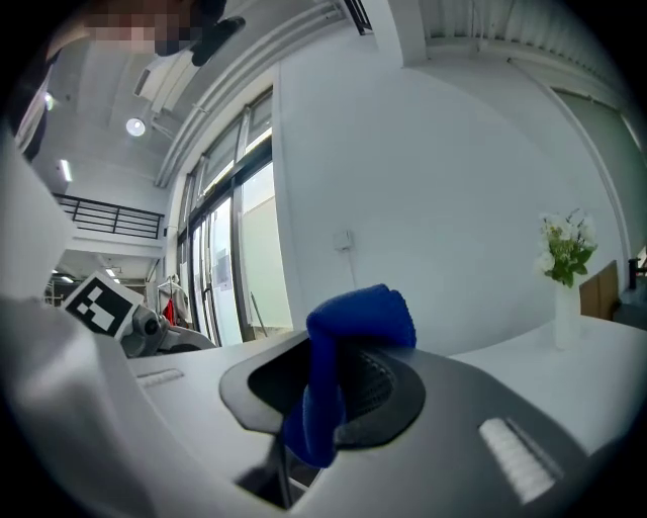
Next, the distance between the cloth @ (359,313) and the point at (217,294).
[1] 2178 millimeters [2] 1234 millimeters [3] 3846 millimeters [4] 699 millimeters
1
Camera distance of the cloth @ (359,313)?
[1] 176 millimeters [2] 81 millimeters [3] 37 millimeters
2
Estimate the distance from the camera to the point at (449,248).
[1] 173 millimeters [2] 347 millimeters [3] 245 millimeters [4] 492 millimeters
4
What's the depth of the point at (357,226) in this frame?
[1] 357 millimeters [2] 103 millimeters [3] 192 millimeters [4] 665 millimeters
4
